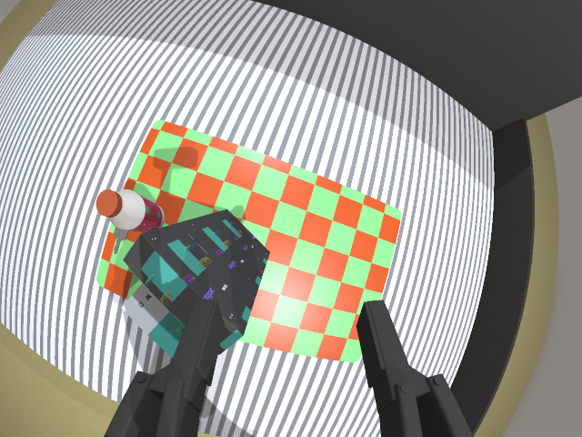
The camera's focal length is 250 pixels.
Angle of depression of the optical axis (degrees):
76
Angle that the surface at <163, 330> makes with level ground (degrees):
0
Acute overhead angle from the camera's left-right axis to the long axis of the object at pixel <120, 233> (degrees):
72
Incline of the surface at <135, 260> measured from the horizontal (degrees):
17
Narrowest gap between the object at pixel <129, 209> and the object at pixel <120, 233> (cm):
2.0
